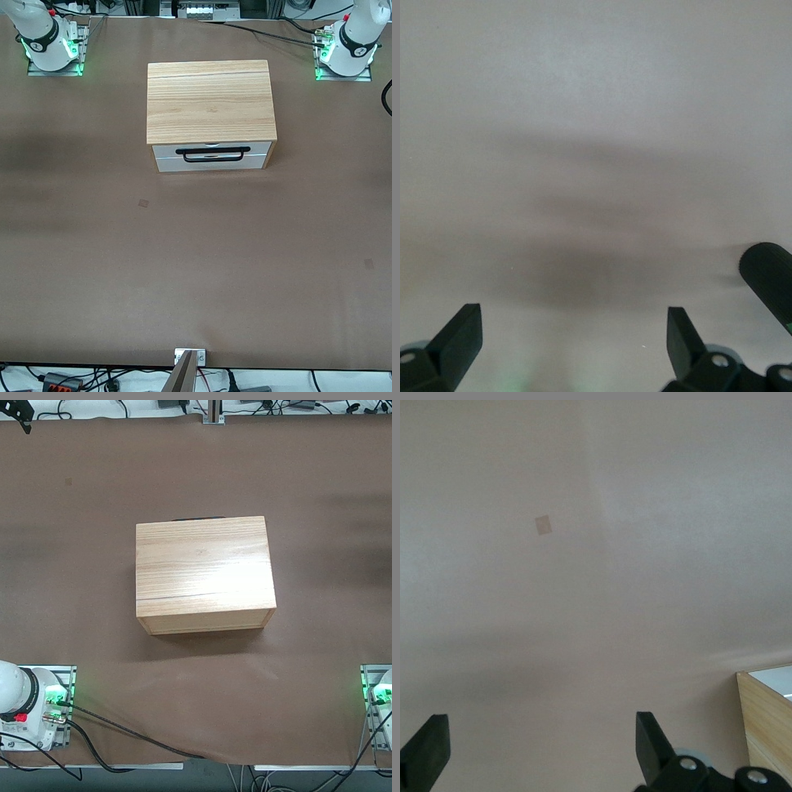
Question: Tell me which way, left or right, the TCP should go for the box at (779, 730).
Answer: Right

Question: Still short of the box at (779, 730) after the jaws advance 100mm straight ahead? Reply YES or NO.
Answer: YES

